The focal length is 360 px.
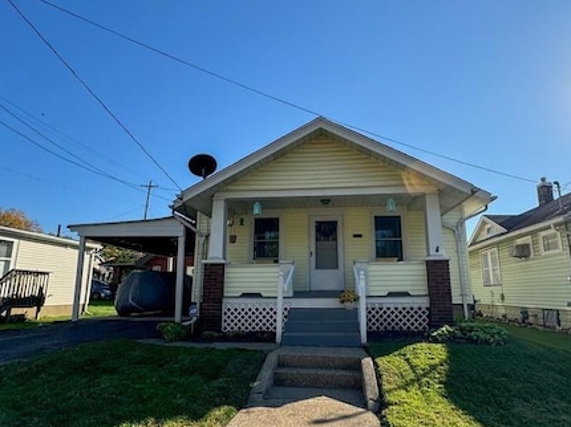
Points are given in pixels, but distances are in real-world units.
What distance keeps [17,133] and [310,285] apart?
1340 centimetres

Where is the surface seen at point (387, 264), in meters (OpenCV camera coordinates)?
(2.35, 1.19, 8.07)

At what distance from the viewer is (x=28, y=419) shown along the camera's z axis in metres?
4.07

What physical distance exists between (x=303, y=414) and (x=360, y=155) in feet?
20.1

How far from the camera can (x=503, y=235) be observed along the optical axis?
1458 centimetres

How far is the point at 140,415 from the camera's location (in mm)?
4130

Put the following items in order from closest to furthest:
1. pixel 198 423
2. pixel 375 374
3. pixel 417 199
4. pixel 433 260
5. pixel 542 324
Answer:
pixel 198 423 → pixel 375 374 → pixel 433 260 → pixel 417 199 → pixel 542 324

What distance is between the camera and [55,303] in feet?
55.5

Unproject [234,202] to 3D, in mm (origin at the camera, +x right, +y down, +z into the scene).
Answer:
(-1328, -279, 9705)

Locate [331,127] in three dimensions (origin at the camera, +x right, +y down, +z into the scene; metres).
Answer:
(1.13, -2.03, 8.63)

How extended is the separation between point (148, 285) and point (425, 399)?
12.2m

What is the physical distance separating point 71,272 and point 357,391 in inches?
704

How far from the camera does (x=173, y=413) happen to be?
4.23 metres

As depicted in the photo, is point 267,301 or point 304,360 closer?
point 304,360

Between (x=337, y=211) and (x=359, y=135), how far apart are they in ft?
8.65

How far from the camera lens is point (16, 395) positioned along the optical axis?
4.75 metres

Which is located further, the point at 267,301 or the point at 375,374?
the point at 267,301

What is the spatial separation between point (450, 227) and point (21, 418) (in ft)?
37.0

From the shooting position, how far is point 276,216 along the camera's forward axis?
10565 mm

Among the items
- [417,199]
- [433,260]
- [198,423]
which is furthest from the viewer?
[417,199]

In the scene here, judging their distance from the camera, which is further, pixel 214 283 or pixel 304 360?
pixel 214 283

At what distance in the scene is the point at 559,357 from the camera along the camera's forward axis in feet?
19.3

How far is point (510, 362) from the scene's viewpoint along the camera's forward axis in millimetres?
5436
